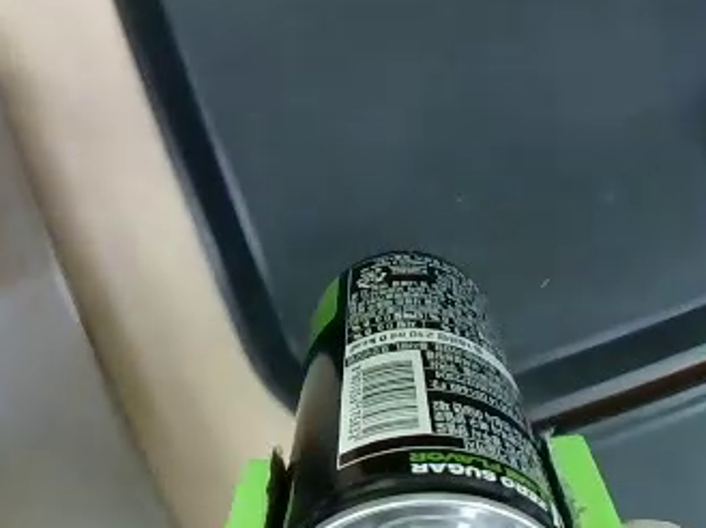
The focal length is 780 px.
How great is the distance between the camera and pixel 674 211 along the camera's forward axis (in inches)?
10.43

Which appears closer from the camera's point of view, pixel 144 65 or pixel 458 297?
pixel 458 297

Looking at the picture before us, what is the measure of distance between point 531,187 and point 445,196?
0.03m

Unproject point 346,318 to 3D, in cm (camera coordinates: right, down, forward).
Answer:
(-0.1, 1.2, 17.2)

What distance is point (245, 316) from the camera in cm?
27.6

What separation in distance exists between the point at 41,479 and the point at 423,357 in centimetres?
22.3

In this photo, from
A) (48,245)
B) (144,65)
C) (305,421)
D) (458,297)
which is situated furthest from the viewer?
(48,245)

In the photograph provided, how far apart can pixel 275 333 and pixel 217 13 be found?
116 millimetres

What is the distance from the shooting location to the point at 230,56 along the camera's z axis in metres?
0.26

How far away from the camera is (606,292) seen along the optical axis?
0.27 m

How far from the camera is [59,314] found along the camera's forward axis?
28.5 centimetres

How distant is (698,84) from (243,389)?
0.20 metres

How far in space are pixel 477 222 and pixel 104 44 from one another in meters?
0.15

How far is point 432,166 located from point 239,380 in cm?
10.7

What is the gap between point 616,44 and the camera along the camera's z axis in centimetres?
25.3

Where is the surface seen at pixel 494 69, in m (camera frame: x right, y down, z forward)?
(0.048, -0.066, 0.258)

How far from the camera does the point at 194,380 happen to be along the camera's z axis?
0.29 m

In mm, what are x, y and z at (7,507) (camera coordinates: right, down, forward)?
(-150, 106, 305)

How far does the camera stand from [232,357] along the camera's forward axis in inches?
11.34

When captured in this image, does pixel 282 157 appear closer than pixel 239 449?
Yes

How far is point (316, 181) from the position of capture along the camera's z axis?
0.885 ft

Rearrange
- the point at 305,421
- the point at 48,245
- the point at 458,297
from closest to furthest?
the point at 305,421
the point at 458,297
the point at 48,245

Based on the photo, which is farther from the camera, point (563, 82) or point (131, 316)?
point (131, 316)
